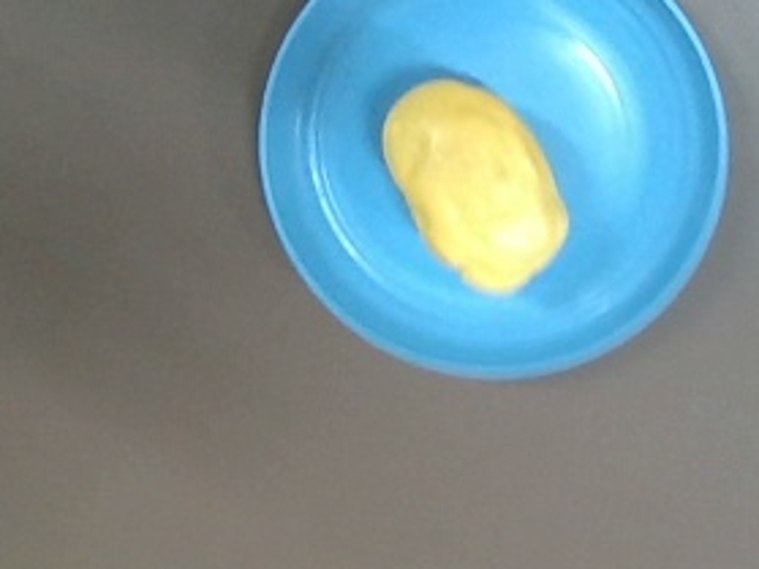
width of the yellow potato at pixel (466, 159) in scene - 2 in
length of the yellow potato at pixel (466, 159) - 4 in
straight-line distance the yellow potato at pixel (466, 159) to the blue plate at pixel (512, 6) - 3 in
the blue plate at pixel (512, 6) camera distance - 17 in
